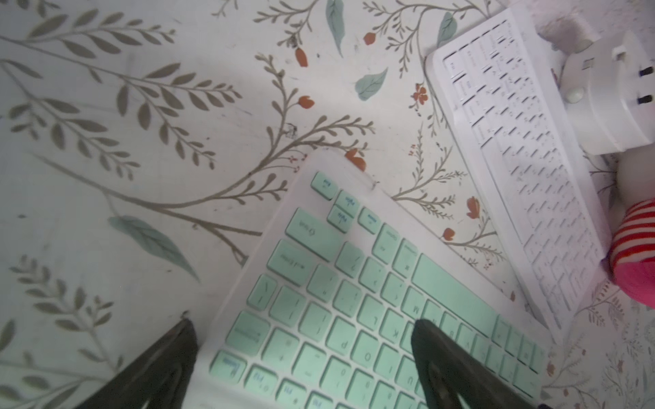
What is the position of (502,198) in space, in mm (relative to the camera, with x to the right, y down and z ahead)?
(135, -3, 161)

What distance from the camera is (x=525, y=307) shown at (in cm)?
16.3

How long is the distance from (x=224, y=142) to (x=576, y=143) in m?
0.29

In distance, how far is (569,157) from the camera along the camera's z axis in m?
0.20

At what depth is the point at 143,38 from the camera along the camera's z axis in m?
0.09

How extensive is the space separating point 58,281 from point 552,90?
0.33 m

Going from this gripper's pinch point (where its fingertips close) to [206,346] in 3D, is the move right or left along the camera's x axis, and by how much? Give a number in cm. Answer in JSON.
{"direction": "left", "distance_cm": 4.1}

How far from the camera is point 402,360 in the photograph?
120 millimetres

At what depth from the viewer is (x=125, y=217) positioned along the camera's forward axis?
0.280 feet

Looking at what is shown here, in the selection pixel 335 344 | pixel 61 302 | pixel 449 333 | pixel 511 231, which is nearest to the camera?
pixel 61 302

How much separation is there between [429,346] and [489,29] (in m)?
0.20

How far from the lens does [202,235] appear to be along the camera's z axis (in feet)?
0.31

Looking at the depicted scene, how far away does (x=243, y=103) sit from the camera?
10.3 cm

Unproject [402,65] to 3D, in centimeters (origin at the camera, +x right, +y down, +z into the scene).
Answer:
(5.4, -7.7, 13.7)

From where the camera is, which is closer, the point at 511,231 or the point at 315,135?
the point at 315,135

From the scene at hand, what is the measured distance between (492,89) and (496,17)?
54mm

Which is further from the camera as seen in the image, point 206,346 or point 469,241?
point 469,241

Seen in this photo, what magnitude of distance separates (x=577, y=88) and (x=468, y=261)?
198 millimetres

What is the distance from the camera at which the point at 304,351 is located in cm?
10.2

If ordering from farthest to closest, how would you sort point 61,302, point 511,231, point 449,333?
1. point 511,231
2. point 449,333
3. point 61,302

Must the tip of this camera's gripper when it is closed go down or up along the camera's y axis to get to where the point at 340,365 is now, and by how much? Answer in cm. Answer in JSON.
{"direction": "down", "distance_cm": 2.2}

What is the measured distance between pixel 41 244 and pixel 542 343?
0.29 metres

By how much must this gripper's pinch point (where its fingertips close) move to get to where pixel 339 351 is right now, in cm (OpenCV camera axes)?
(1.3, 1.6, 1.3)

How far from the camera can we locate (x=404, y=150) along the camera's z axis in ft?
0.44

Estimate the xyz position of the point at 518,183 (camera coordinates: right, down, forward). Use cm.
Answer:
(15.2, -1.3, 16.7)

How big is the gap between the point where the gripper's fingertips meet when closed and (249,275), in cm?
3.4

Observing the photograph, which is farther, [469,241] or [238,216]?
[469,241]
